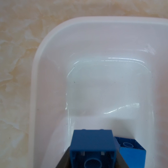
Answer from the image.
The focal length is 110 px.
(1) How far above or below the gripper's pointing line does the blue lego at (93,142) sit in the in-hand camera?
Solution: Up by 0.7 inches.
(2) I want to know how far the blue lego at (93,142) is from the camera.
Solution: 3.2 inches.
